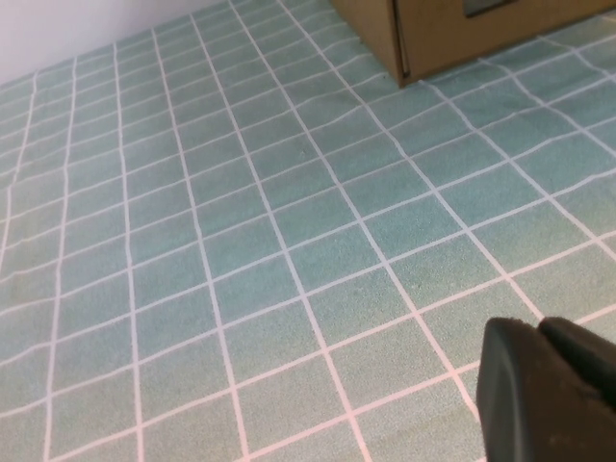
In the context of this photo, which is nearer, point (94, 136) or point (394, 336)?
point (394, 336)

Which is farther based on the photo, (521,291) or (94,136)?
(94,136)

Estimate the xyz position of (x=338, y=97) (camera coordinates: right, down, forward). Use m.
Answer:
(0.024, -0.120, 0.504)

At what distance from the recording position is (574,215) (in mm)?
326

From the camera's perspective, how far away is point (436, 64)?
1.553ft

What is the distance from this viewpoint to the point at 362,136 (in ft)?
1.472

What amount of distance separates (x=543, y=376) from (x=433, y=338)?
20.9cm

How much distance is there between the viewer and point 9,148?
0.628 m

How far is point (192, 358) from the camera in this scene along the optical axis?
0.330m

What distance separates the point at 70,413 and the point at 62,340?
2.47 inches

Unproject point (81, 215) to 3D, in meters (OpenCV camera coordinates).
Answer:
(-0.188, -0.018, 0.483)

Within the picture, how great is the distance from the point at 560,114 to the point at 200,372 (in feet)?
0.942

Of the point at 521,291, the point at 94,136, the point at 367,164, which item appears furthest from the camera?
the point at 94,136

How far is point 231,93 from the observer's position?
0.571 metres

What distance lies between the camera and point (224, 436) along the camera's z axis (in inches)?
11.27

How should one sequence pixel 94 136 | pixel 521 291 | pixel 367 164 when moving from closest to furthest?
pixel 521 291
pixel 367 164
pixel 94 136

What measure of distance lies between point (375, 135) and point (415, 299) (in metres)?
0.170

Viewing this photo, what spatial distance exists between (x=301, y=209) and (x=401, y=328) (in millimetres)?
131

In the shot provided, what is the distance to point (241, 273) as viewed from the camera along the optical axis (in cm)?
37.2

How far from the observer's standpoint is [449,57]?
18.57 inches

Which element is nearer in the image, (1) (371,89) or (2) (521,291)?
(2) (521,291)

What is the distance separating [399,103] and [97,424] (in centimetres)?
31.6

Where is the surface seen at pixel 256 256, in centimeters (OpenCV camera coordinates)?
(-3.5, 1.3, 38.0)
